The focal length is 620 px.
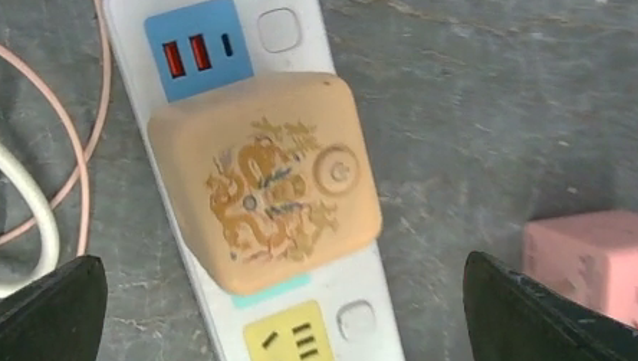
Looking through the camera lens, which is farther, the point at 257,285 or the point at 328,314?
the point at 328,314

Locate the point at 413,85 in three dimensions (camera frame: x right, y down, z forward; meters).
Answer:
(0.043, -0.044, 0.290)

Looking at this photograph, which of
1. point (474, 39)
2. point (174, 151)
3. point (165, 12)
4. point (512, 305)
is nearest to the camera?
point (512, 305)

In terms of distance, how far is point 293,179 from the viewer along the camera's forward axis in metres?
0.181

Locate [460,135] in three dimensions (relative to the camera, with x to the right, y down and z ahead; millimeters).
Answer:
(67, -21, 303)

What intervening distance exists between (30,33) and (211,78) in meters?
0.074

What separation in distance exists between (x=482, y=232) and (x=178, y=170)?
19.1 centimetres

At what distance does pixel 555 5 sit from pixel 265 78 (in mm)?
170

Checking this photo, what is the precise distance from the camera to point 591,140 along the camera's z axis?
328mm

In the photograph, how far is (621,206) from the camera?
0.343 metres

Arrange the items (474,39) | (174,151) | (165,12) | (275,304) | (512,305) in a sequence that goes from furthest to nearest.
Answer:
1. (474,39)
2. (275,304)
3. (165,12)
4. (174,151)
5. (512,305)

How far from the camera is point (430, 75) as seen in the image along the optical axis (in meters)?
0.292

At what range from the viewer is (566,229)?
0.999ft

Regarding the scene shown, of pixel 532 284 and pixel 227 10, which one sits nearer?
pixel 532 284

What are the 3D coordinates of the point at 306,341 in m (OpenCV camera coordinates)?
(-0.006, 0.068, 0.261)

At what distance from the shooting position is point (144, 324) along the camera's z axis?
26.8 centimetres

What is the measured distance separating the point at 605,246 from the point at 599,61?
0.100m

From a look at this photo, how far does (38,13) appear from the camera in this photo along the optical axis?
9.20 inches

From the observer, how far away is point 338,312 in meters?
0.263

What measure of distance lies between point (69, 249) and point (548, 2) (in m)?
0.248

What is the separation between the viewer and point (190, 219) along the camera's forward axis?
0.594 ft

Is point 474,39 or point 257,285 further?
point 474,39

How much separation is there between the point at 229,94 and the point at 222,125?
0.023m
